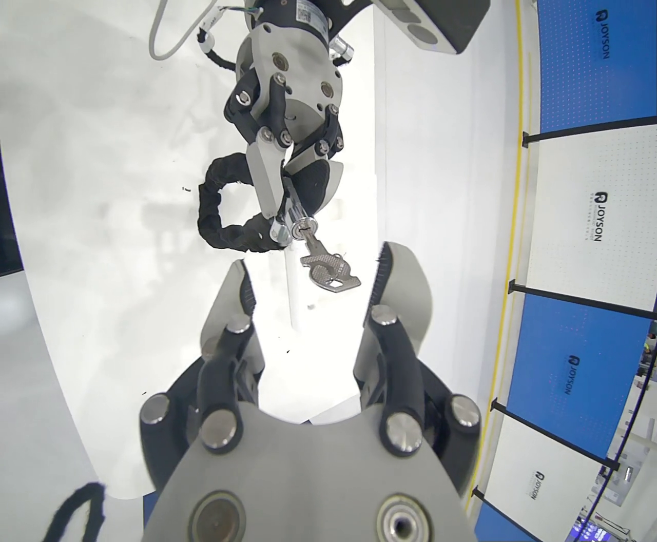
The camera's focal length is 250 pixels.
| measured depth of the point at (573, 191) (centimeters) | 204.9 |
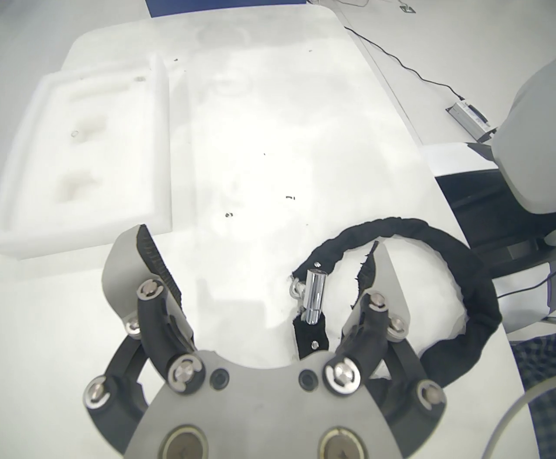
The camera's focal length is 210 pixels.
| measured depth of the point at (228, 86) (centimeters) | 34.3 |
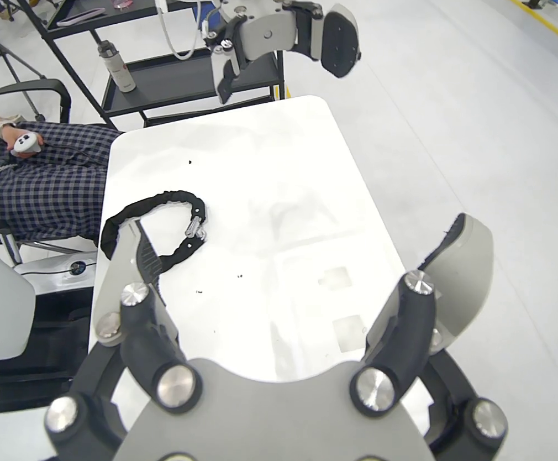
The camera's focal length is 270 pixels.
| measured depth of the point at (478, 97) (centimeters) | 149.0 |
